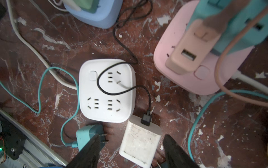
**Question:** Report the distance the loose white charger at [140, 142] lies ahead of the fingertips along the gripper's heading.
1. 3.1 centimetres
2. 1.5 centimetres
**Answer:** 1

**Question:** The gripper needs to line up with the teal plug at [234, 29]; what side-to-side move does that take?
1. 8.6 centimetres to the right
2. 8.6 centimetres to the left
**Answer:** 1

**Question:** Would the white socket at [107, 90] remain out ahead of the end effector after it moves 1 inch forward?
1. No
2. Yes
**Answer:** 2

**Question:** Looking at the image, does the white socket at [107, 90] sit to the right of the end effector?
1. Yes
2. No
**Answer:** 2

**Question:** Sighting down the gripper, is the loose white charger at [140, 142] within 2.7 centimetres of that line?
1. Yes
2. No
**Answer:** 2

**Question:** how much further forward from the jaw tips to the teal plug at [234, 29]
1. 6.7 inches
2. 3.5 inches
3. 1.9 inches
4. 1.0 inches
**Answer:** 4

